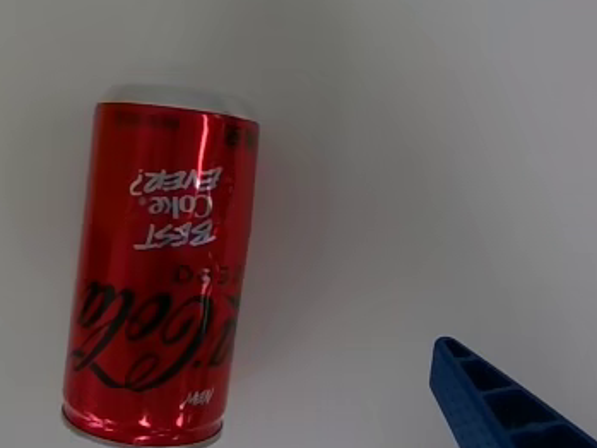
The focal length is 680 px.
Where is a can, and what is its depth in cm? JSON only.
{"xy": [158, 281], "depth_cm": 19.0}
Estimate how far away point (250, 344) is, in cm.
23.7
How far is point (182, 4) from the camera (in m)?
0.244
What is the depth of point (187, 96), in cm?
24.3
